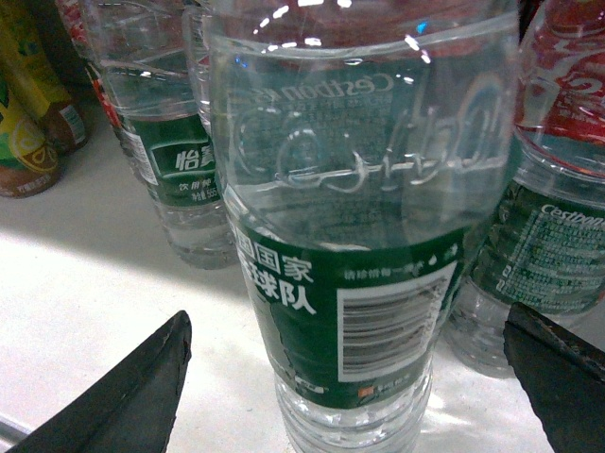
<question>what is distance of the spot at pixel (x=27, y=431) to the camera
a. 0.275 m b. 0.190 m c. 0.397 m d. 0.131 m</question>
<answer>b</answer>
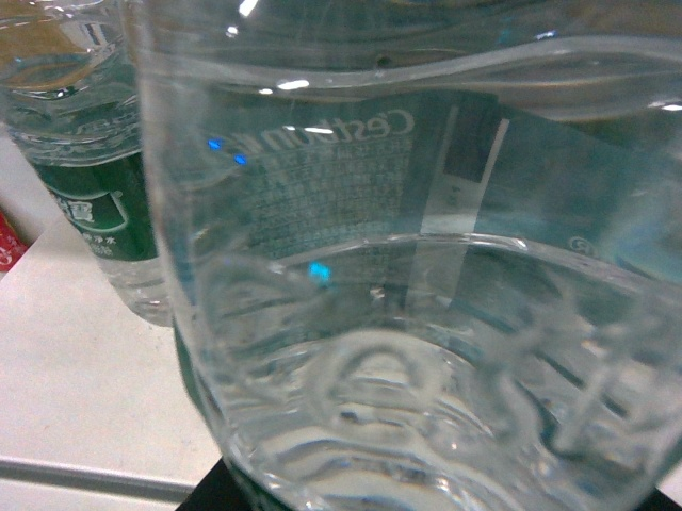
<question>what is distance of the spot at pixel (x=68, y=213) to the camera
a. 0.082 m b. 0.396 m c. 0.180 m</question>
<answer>c</answer>
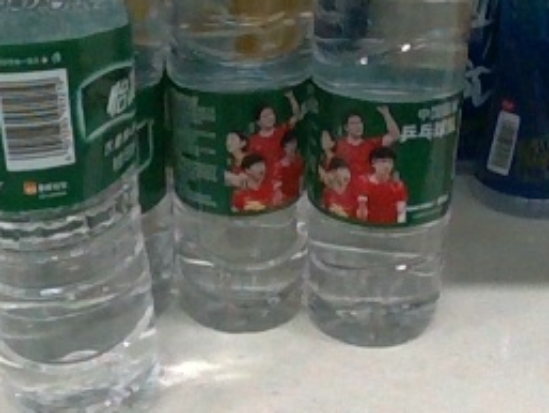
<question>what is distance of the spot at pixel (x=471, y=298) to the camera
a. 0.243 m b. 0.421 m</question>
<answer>b</answer>
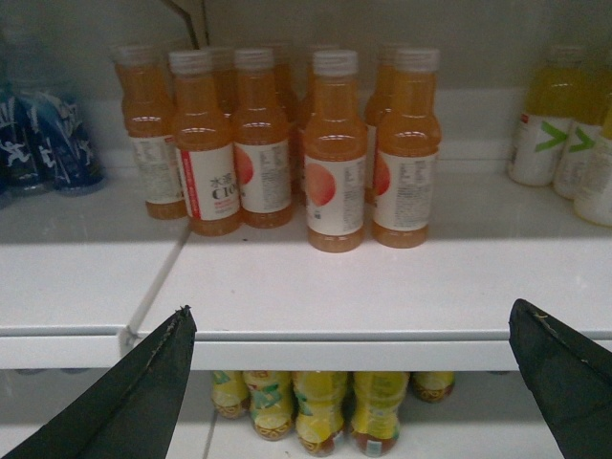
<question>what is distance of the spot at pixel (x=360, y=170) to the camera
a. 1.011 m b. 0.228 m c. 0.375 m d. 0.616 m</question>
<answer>c</answer>
